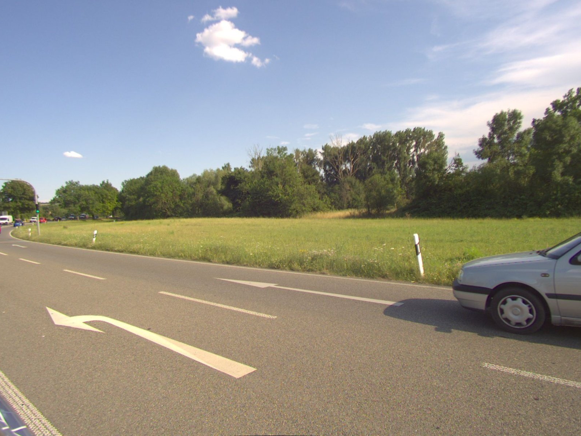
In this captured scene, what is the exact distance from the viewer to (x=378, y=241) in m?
15.8

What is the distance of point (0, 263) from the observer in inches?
555

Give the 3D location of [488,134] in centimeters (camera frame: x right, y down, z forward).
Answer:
(2357, -962, 4405)

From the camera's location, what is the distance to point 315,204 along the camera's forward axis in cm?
6737

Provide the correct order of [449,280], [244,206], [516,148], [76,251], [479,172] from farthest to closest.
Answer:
[244,206]
[516,148]
[479,172]
[76,251]
[449,280]

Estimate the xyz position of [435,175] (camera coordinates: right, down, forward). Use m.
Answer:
(17.00, -4.86, 43.26)

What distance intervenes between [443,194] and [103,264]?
3875 centimetres

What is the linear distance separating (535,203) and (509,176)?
11.1ft

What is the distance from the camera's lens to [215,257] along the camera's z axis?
13.2 meters

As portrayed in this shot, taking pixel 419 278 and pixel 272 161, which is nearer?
pixel 419 278

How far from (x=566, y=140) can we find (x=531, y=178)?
13.7ft

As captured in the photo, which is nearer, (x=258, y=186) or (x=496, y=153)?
(x=496, y=153)

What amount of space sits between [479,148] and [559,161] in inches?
400

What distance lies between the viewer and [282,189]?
7220 centimetres

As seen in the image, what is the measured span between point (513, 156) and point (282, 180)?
3654cm

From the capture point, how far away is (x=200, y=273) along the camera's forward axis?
1036cm

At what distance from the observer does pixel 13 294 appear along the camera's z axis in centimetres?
771

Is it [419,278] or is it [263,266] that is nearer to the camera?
[419,278]

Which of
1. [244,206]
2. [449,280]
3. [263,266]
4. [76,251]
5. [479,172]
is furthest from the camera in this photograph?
[244,206]

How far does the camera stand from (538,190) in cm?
3564

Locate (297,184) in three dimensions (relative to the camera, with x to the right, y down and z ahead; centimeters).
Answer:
(125, -588, 6586)

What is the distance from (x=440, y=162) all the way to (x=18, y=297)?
4381cm

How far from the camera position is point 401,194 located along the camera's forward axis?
66564mm
